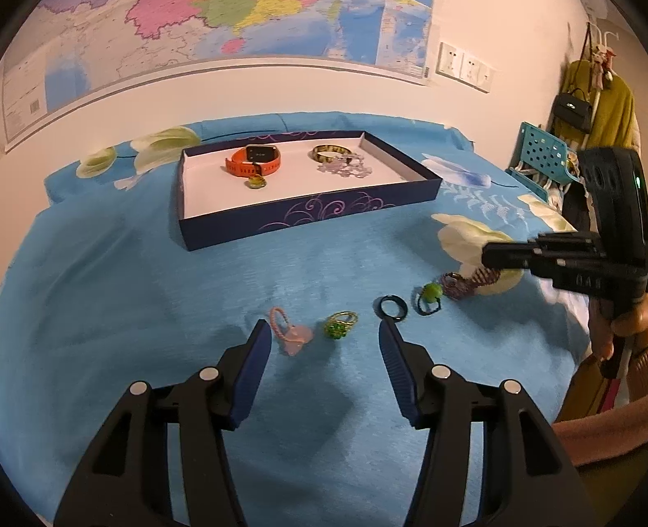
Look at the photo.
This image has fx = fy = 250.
(1) Can you tell me which is farther away, the flower-print blue cloth at pixel (157, 323) or the dark blue box at pixel (305, 218)?
Solution: the dark blue box
(2) Quick one: the small green pendant at pixel (255, 183) or the pink charm at pixel (291, 333), which is farther out from the camera?
Solution: the small green pendant
(3) Note to self: check how much farther the point at (486, 286) is from the camera than the point at (295, 328). Measure in meters. Round it.
Solution: about 0.04 m
